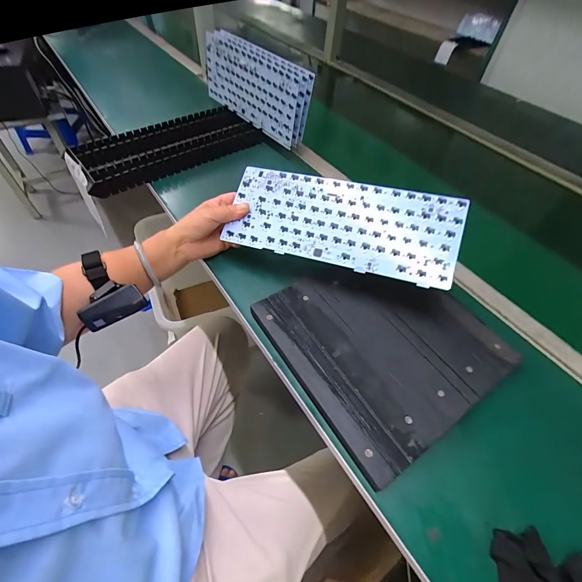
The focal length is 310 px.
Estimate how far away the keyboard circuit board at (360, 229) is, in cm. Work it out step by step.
Edges: (234, 198), (460, 248)
True span ≈ 31.2 cm
Span in pixels = √((460 - 234)² + (248 - 198)²) = 231 px
Distance from the camera = focal length · true span / span in pixels = 310 · 31.2 / 231 = 41.9 cm
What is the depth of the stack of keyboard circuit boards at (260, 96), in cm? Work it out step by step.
Edges: (205, 65), (307, 114)
True span ≈ 23.2 cm
Span in pixels = √((307 - 205)² + (114 - 65)²) = 113 px
Distance from the camera = focal length · true span / span in pixels = 310 · 23.2 / 113 = 63.6 cm
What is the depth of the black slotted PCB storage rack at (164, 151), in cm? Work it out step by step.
Edges: (87, 190), (261, 132)
True span ≈ 36.7 cm
Span in pixels = √((261 - 87)² + (190 - 132)²) = 183 px
Distance from the camera = focal length · true span / span in pixels = 310 · 36.7 / 183 = 62.2 cm
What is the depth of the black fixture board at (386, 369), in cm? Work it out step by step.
Edges: (294, 281), (417, 458)
True span ≈ 27.2 cm
Span in pixels = √((417 - 294)² + (458 - 281)²) = 216 px
Distance from the camera = focal length · true span / span in pixels = 310 · 27.2 / 216 = 39.0 cm
